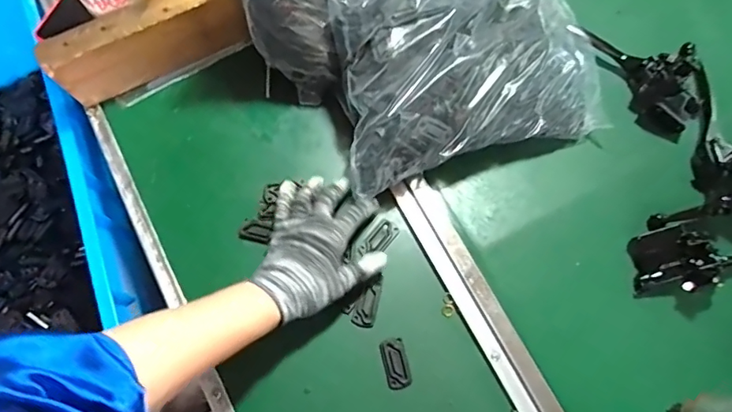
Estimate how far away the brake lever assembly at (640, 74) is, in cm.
58.5
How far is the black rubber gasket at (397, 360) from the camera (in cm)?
50.8
